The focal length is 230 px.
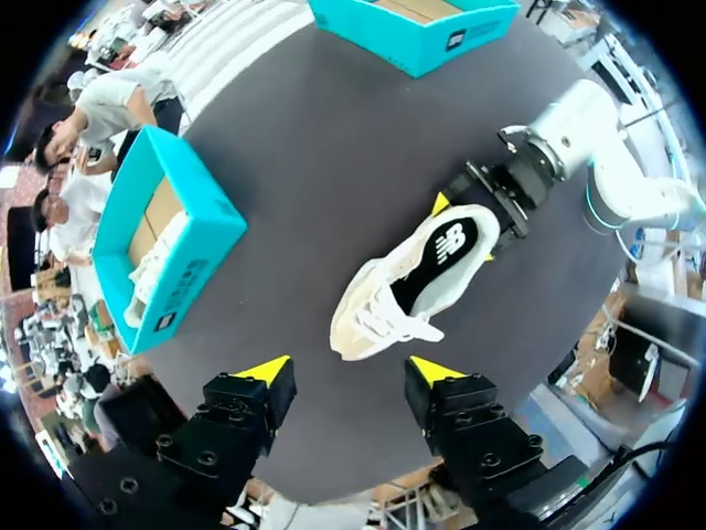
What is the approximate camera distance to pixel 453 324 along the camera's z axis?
354mm

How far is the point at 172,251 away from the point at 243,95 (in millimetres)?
365

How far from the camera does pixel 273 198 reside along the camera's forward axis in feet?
1.22

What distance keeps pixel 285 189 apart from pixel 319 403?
402 mm

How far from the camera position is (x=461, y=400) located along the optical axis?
0.07m

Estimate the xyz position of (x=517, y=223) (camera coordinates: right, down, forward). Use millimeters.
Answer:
(228, -64, 255)

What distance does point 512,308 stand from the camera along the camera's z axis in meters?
0.34

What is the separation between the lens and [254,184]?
0.37 metres

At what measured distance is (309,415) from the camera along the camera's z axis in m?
0.41

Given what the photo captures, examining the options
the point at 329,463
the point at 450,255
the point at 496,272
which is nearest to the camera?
the point at 450,255

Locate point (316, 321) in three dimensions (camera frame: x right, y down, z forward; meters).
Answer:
(-0.059, 0.086, 0.384)

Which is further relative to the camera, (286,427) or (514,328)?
(286,427)

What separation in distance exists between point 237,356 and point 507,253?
0.54 m

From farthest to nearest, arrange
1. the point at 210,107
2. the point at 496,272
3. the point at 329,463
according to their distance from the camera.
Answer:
1. the point at 329,463
2. the point at 210,107
3. the point at 496,272

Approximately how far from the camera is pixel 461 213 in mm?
256

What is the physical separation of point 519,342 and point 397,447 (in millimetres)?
334

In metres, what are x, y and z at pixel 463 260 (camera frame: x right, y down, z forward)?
(0.155, -0.014, 0.295)

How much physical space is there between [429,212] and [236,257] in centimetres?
34.2

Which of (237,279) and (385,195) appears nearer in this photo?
(385,195)

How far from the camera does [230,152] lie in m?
0.37

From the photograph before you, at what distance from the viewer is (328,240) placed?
0.37 m

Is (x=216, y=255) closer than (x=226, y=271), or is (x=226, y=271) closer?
(x=216, y=255)

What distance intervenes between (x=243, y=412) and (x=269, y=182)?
0.38 m
